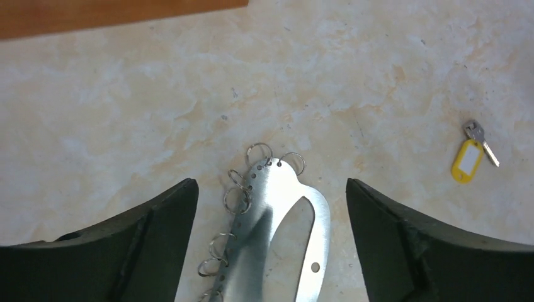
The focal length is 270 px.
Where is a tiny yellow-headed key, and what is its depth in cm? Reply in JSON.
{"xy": [471, 151], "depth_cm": 27.4}
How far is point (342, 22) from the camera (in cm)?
29.0
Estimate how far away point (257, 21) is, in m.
0.27
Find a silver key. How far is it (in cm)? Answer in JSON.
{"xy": [473, 129], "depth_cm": 28.2}
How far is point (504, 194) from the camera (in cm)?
27.0
